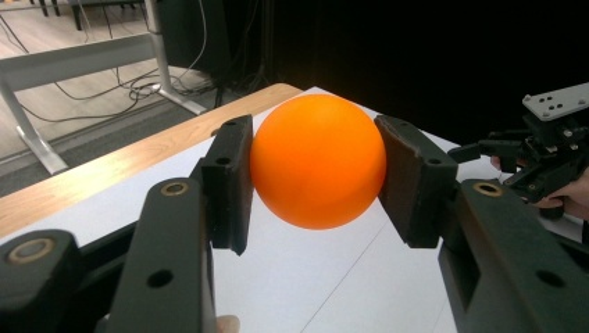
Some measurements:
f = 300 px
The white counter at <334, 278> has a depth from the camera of 312 mm.
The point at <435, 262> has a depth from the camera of 338 mm.
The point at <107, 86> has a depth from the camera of 2081 mm.
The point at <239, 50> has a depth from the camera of 1794 mm.
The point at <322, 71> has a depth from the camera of 1548 mm.
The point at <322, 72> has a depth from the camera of 1551 mm.
